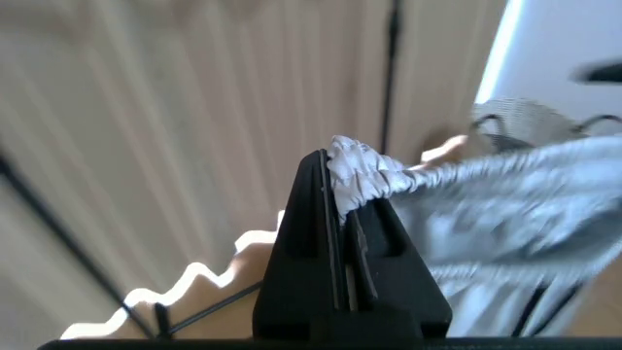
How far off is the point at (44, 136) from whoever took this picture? 0.663 m
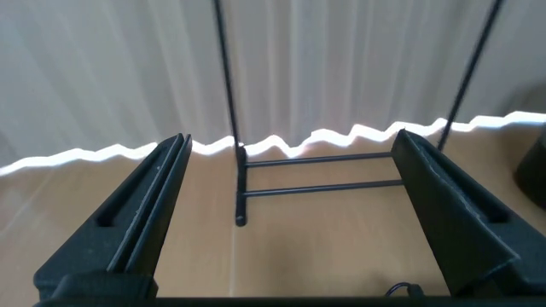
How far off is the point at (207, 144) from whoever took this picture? 1.250 m
